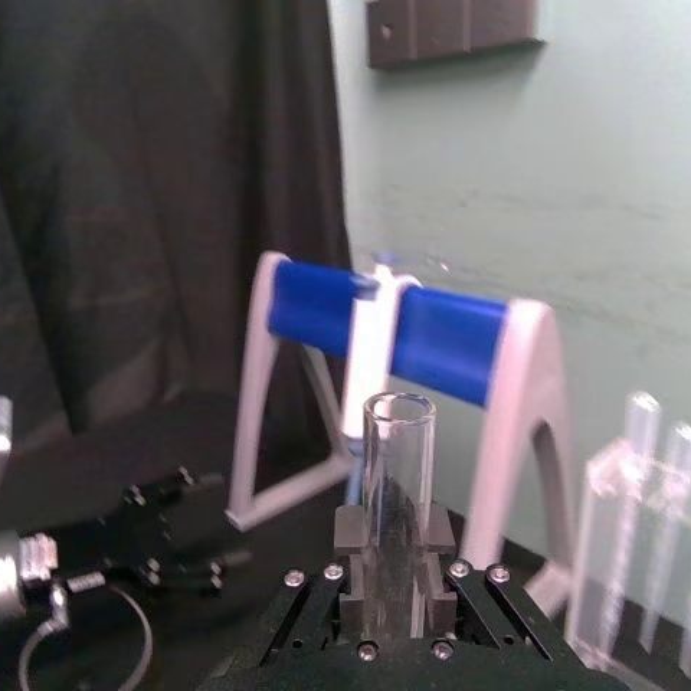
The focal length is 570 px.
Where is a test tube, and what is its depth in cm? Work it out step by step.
Location: (387, 409)
Edge pixels: (365, 516), (428, 517)
Span in pixels = sqrt((428 - 365)**2 + (517 - 516)**2) = 63 px
True span ~ 1.6 cm
Distance = focal length * true span / span in pixels = 570 * 1.6 / 63 = 14.5 cm
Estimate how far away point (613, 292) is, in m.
0.698
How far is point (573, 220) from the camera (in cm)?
70.7
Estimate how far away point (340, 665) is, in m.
0.097
